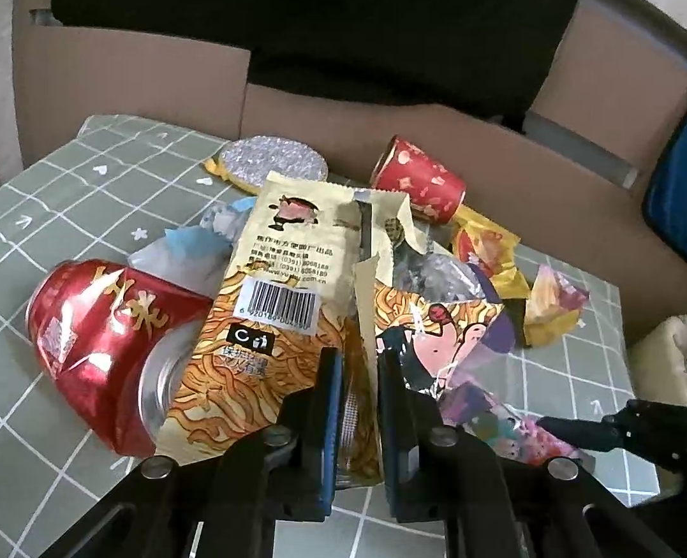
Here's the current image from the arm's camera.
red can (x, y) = <101, 329>
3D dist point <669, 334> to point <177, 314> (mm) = 443
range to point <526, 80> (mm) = 292
